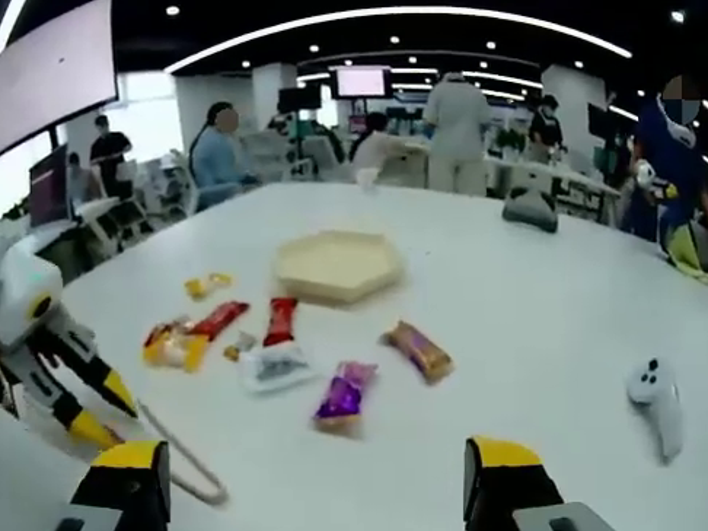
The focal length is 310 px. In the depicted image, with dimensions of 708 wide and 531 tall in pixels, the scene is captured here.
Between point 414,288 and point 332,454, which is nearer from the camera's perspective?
point 332,454

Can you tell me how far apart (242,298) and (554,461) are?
0.435m

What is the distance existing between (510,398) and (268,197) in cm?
95.5

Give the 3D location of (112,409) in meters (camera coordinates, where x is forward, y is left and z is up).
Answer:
(0.222, 0.250, -0.145)

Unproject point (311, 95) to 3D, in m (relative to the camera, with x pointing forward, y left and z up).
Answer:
(3.514, 0.484, 2.199)

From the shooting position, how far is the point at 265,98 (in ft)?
18.123

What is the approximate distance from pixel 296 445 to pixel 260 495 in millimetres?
54

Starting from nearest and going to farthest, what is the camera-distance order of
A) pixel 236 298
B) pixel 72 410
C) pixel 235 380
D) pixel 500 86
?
pixel 72 410 → pixel 235 380 → pixel 236 298 → pixel 500 86

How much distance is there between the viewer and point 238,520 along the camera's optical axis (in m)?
0.151

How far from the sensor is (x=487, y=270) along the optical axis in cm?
50.6

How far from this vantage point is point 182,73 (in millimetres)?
4468

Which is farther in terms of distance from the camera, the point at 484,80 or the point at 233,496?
the point at 484,80

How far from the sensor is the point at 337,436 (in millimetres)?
227

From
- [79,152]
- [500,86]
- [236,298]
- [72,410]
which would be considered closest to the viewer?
[72,410]

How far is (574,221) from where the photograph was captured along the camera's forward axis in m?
0.867

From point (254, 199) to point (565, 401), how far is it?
3.405ft

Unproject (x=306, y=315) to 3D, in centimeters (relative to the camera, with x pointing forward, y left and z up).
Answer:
(38.9, 6.0, -6.4)

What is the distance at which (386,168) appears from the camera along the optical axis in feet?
8.925

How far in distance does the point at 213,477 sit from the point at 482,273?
0.479 metres

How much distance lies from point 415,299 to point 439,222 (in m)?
0.377

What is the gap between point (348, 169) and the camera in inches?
93.95

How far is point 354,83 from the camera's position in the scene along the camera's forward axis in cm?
267.2
